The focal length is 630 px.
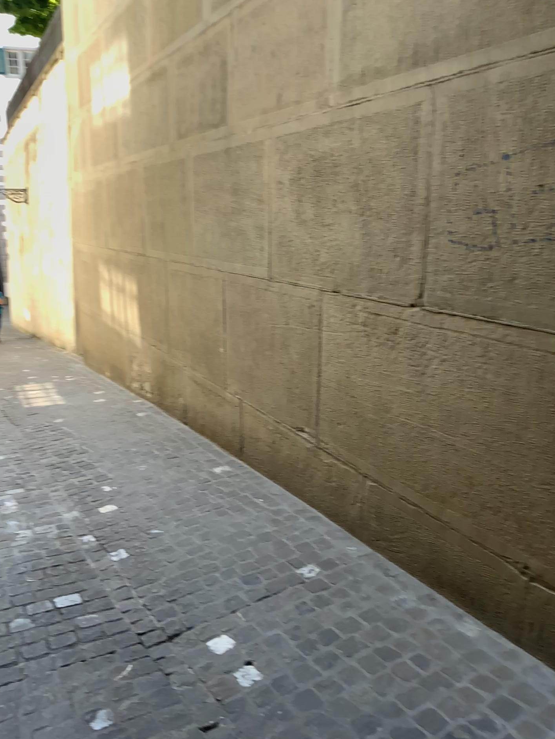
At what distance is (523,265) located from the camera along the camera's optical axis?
217cm

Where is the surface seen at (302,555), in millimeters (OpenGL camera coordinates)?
(127, -937, -3158)

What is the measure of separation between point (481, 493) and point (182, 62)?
4047 millimetres

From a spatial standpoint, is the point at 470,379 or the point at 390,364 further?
the point at 390,364

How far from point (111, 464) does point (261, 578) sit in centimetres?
208

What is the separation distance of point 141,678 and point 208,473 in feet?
6.85

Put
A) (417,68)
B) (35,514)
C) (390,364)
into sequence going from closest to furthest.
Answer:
(417,68) < (390,364) < (35,514)

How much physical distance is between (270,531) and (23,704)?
1521 millimetres

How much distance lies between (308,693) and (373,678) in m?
0.24

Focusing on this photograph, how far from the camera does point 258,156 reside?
3.81m

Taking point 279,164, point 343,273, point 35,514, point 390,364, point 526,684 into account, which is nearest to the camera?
point 526,684

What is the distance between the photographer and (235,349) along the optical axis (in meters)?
4.43

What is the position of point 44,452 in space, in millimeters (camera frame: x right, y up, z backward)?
(-1861, -664, -4997)

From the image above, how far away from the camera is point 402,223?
2.70 meters

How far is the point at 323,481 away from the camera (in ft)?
11.7

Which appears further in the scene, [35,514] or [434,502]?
[35,514]

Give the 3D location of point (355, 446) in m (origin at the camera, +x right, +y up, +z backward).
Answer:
(0.40, -0.40, -3.23)

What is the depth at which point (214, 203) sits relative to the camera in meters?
4.47

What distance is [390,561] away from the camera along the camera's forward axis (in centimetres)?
304

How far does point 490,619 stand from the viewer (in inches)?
97.9

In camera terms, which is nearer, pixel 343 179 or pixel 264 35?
pixel 343 179

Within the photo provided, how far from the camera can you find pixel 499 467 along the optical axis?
2359mm

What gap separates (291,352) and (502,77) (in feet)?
6.39
